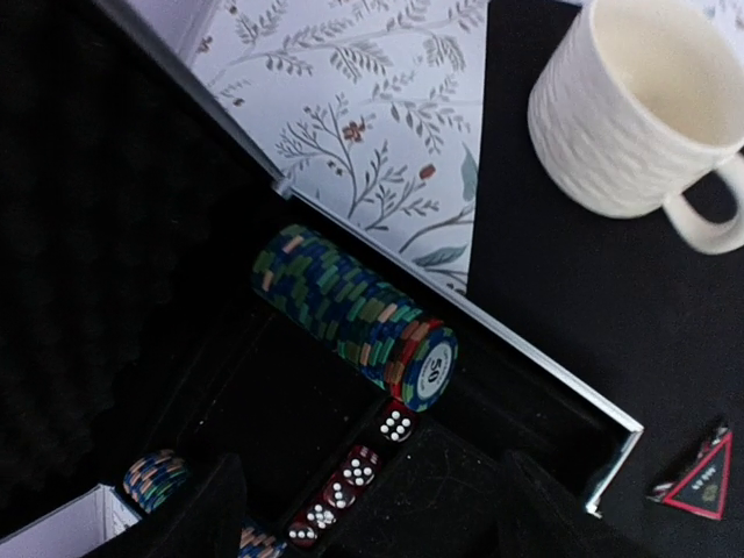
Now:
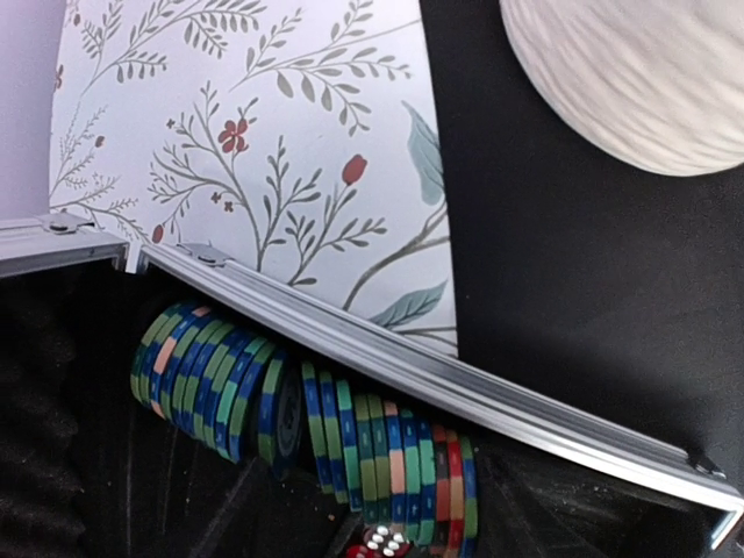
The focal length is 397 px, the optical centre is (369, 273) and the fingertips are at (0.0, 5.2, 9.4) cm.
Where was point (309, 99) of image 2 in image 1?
[409, 126]
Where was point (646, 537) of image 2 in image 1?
[576, 446]
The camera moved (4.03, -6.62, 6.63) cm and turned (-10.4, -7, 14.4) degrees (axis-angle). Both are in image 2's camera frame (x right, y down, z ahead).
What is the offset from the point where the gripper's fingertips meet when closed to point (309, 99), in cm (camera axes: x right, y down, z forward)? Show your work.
Match in image 1: (409, 126)
Lens distortion: small
With the camera's turn undone = (409, 126) rotated by (10.4, 7, -14.4) degrees = (412, 22)
Parallax in x = 412 − 309 = 103 px
Pixels from centre = 412 − 369 = 43 px
Depth = (focal length × move right − pixels from centre × move ahead) ÷ parallax = (397 × 4.03 − 43 × 6.63) ÷ 103 = (1599.91 − 285.09) ÷ 103 = 1314.82 ÷ 103 = 12.8 cm
Right of the camera ≈ -2.1 cm
Down from the camera ≈ -6.1 cm
Offset = (right, down, depth) − fingertips = (-2.1, -6.1, 12.8) − (0.0, 5.2, 9.4) = (-2.1, -11.3, 3.4) cm
Would the fingertips close on that exact spot? no
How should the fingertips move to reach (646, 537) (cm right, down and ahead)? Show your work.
Match in image 1: (576, 446)
Lens distortion: too large to triangulate
Depth ≈ 9.4 cm
Right of the camera ≈ 9.8 cm
Down from the camera ≈ 9.3 cm
Offset = (right, down, depth) − fingertips = (9.8, 9.3, 9.4) − (0.0, 5.2, 9.4) = (9.8, 4.1, 0.0) cm
Would the fingertips close on that exact spot? no
